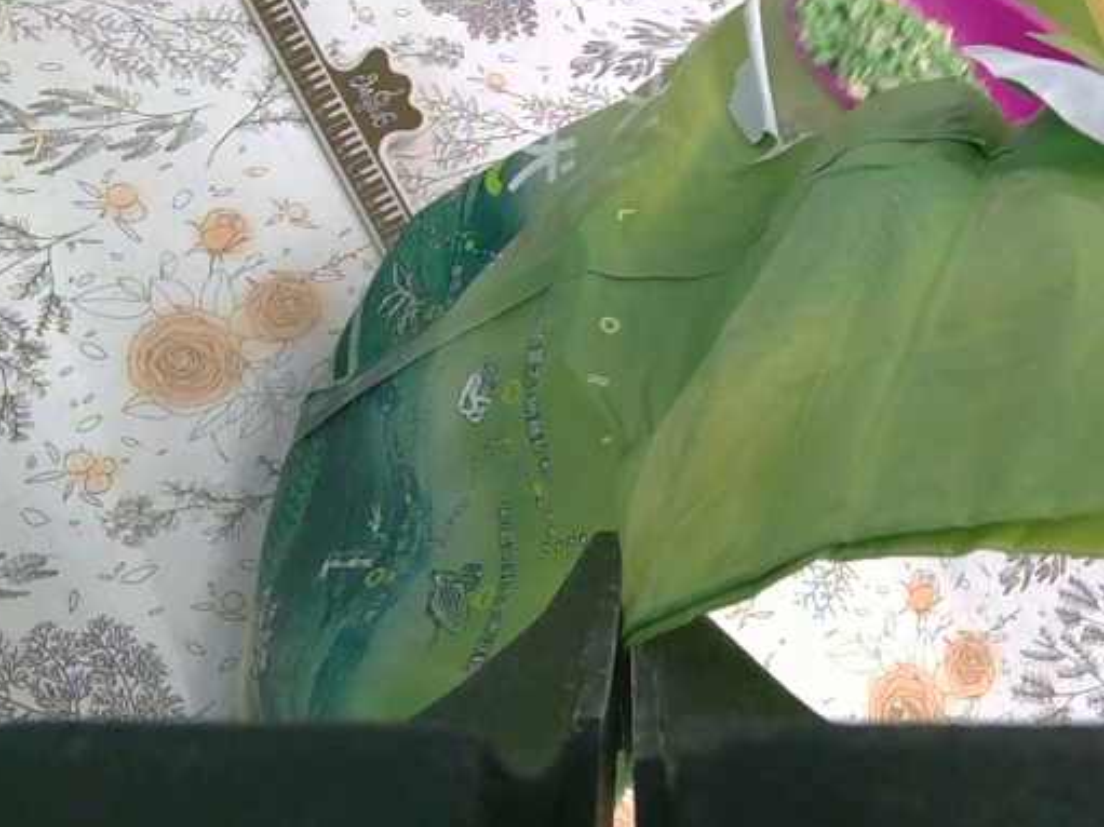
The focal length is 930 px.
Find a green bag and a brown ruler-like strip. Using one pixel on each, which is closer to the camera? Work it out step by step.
Green bag: at (934, 333), depth: about 12.1 cm
Brown ruler-like strip: at (355, 98), depth: about 38.8 cm
Compare the depths: 12.1 < 38.8
Closer to the camera: green bag
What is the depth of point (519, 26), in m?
0.446
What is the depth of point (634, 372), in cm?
16.2
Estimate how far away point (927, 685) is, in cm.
40.9
